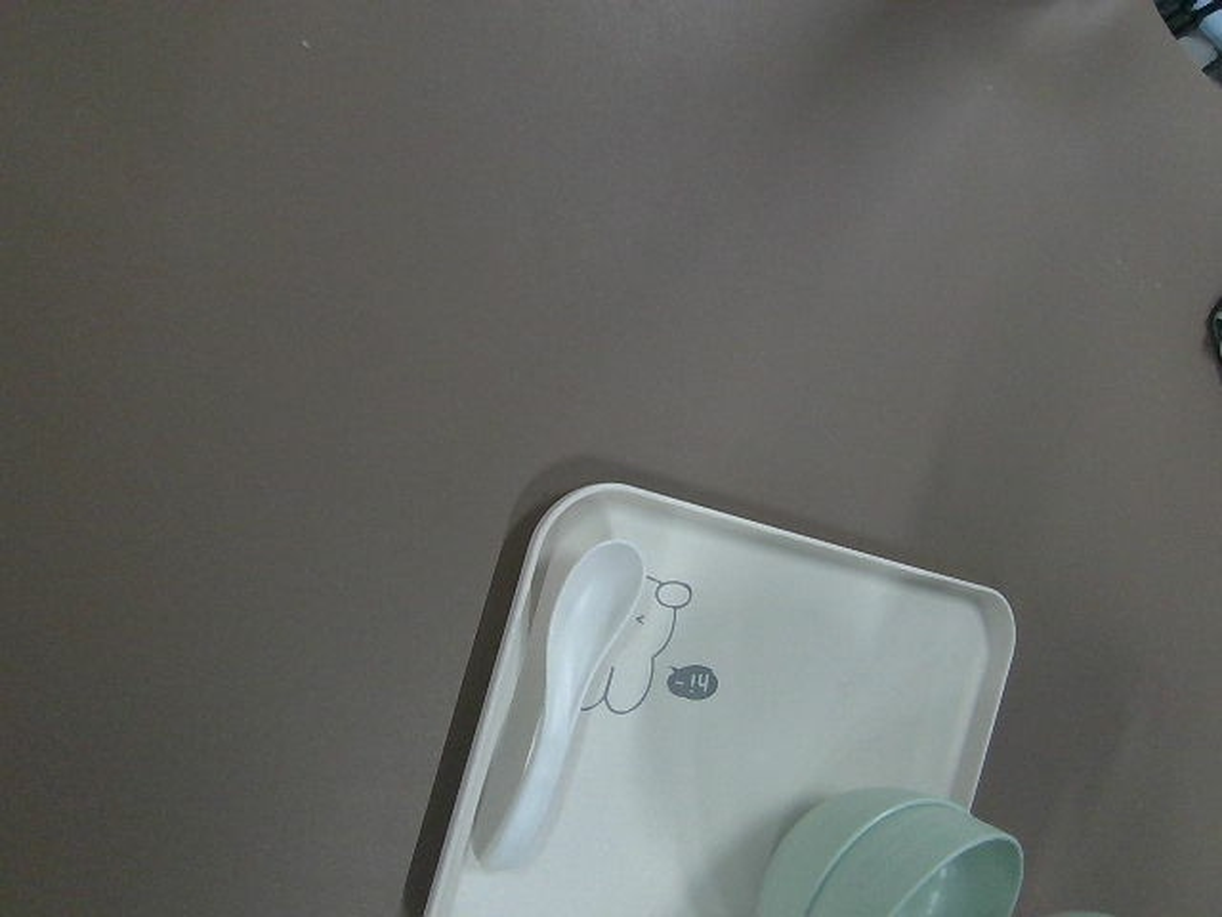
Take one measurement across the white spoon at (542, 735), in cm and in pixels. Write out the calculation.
True span: about 14.4 cm
Opposite edges: (489, 869), (620, 540)
Apparent span = sqrt((620 - 489)^2 + (869 - 540)^2) = 354 px
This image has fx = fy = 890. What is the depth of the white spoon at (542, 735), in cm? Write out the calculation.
Depth = focal length * true span / apparent span = 890 * 14.4 / 354 = 36.2 cm
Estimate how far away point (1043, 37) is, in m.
0.469
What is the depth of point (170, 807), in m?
0.313
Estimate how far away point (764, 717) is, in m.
0.433
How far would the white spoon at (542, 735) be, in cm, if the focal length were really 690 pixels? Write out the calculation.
Depth = focal length * true span / apparent span = 690 * 14.4 / 354 = 28.1 cm
